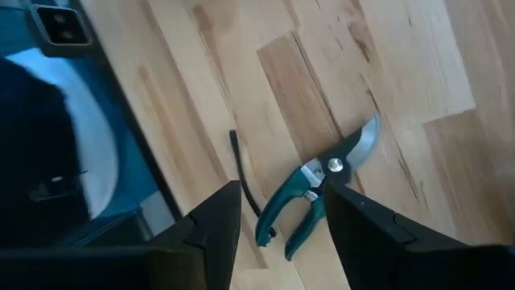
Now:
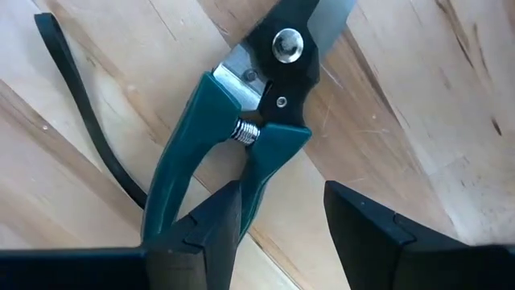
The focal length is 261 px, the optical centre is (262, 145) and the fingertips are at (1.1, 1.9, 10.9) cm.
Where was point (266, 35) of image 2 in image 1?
[326, 157]
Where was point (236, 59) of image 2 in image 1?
[312, 164]
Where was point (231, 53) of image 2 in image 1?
[310, 161]
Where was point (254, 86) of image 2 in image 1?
[319, 176]
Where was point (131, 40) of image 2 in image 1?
[258, 140]
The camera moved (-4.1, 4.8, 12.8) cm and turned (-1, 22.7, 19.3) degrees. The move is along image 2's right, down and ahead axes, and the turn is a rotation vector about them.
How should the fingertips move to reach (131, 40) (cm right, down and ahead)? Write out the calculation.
Match in image 1: (258, 140)
Lens distortion: small
Corrected for the turn = (258, 140) rotated by (1, -22.7, -19.3) degrees = (148, 155)
Disparity in y = 155 - 40 = 115 px
Pixels from centre = 155 - 145 = 10 px
Depth = (focal length × move down - pixels from centre × move ahead) / disparity = (261 × 4.8 - 10 × 12.8) / 115 = (1252.8 - 128) / 115 = 1124.8 / 115 = 9.8 cm
Right of the camera = (x - centre x) × depth / focal length = (131 - 262) × 9.8 / 261 = -4.9 cm
Down from the camera = (y - centre y) × depth / focal length = (40 - 145) × 9.8 / 261 = -3.9 cm
From the fingertips = (right, down, depth) - fingertips = (-4.9, -3.9, 9.8) - (1.1, 1.9, 10.9) = (-6.0, -5.8, -1.1) cm
Between the fingers? no
